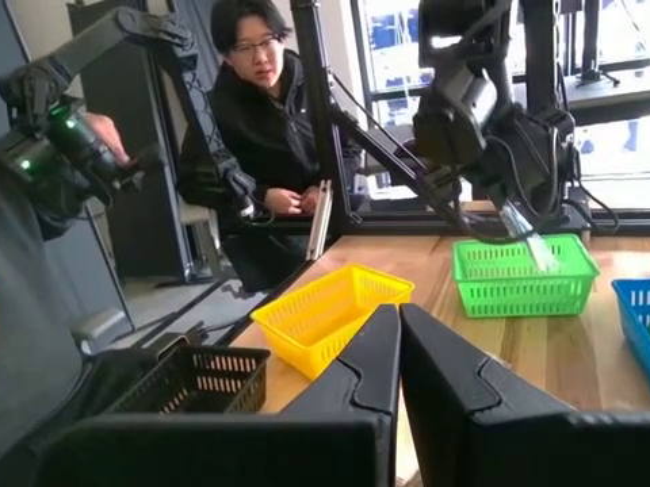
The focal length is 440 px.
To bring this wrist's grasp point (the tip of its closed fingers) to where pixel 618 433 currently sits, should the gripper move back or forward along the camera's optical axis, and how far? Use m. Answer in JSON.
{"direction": "back", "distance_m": 0.075}

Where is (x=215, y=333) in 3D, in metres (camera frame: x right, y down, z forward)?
(-0.135, 0.113, 0.564)

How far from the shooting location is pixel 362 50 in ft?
11.203

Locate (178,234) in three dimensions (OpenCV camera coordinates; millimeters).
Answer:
(-925, -56, 2882)

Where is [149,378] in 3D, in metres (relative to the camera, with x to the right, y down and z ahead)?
(-0.165, 0.128, 0.431)

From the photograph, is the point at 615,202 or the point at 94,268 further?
the point at 94,268

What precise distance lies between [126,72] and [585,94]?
2501 mm

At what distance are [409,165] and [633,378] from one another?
48.7 centimetres

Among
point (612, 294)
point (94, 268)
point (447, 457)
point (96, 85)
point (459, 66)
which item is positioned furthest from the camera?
point (96, 85)

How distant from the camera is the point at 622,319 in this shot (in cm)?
41.4

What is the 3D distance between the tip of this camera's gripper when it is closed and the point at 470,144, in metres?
0.299

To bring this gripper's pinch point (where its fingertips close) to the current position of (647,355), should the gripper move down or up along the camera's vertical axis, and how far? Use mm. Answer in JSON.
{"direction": "down", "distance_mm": 75}

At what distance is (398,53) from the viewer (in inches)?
130.91

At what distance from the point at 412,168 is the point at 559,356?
426 mm

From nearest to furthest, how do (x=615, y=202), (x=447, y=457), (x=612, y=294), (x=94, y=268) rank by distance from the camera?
(x=447, y=457) < (x=612, y=294) < (x=615, y=202) < (x=94, y=268)

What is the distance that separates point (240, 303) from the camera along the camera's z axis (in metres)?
2.488

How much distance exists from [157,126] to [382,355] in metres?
2.876

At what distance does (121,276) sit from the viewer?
3124 millimetres

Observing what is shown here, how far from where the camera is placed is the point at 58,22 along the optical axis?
277.9 centimetres

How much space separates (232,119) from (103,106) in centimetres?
177.7

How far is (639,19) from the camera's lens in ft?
8.869

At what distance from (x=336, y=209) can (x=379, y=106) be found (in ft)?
9.610

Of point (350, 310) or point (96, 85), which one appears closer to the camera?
point (350, 310)

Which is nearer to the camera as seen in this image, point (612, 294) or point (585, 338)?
point (585, 338)

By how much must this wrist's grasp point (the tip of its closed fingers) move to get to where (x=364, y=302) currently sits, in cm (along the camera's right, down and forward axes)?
(3.1, 5.5, 44.3)

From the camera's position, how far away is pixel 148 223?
292.5cm

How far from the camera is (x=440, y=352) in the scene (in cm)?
7.6
